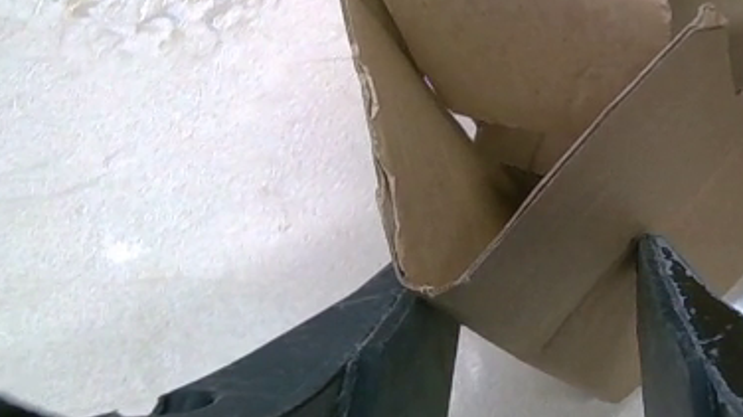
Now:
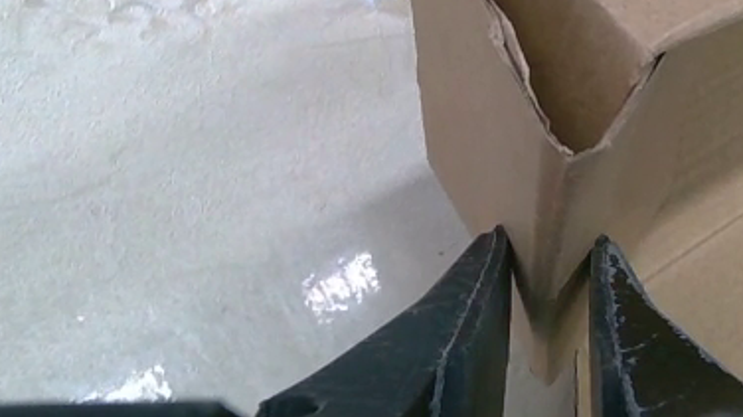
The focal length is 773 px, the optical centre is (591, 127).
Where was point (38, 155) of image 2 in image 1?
[46, 152]
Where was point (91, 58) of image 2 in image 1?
[112, 65]
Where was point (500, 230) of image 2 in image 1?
moved
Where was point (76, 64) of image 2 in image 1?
[98, 70]
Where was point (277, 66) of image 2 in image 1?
[276, 79]
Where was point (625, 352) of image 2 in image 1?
on the gripper
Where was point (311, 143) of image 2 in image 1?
[290, 159]
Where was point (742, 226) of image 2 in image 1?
hidden
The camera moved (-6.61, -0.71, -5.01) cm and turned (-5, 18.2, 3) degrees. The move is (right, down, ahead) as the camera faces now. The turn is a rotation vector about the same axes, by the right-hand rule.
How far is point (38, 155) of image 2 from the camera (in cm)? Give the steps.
Match in image 1: (46, 152)
Lens distortion: too large to triangulate
Depth ≈ 21.1 cm
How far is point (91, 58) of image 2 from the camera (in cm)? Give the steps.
Match in image 1: (112, 65)
Lens distortion: small
With the camera's turn undone = (112, 65) rotated by (5, -18.2, -3) degrees = (-346, 6)
Disparity in x = -346 - 91 = -437 px
Pixels from centre = -346 - 591 = -937 px
Depth = (focal length * move right - pixels from centre * move ahead) / disparity = (773 * (-6.61) - (-937) * (-5.01)) / (-437) = (-5109.53 - 4694.37) / (-437) = -9803.9 / (-437) = 22.4 cm
